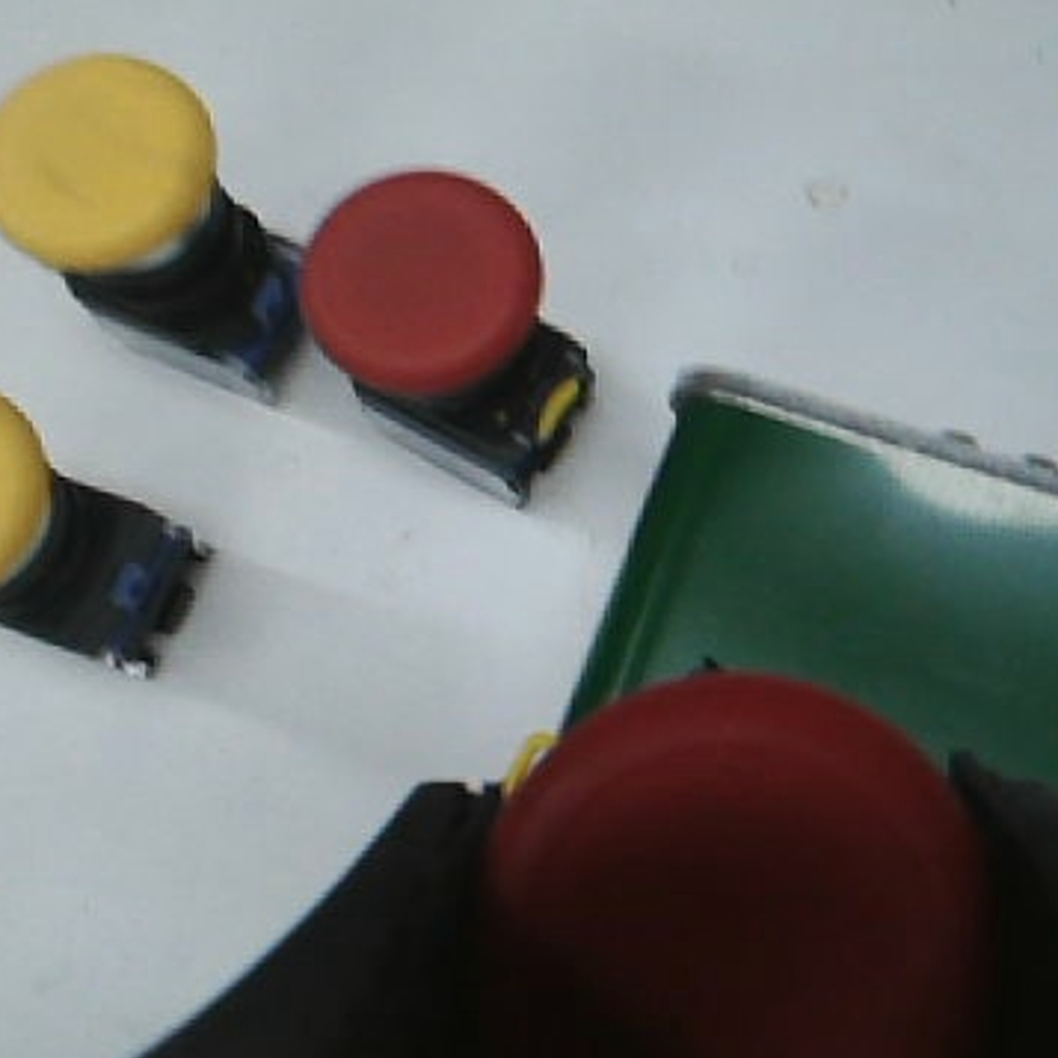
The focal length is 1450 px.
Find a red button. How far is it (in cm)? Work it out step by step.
Position in the image: (425, 271)
Edges: (303, 285), (540, 285)
Span in pixels = 540 - 303 = 237 px
Real span ~ 3.7 cm
Depth = focal length * real span / span in pixels = 1450 * 3.7 / 237 = 22.6 cm
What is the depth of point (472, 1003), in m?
0.11
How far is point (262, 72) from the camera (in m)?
0.32
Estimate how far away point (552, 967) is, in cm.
10.5
